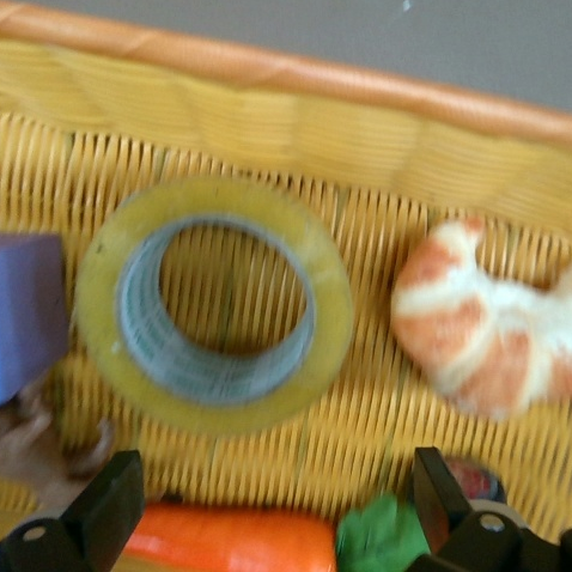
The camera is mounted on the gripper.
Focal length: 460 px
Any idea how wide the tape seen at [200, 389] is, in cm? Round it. 11
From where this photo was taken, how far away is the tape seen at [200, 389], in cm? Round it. 20
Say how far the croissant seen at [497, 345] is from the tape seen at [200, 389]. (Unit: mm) 129
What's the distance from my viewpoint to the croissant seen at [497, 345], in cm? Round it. 19
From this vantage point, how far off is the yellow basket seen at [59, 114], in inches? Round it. 8
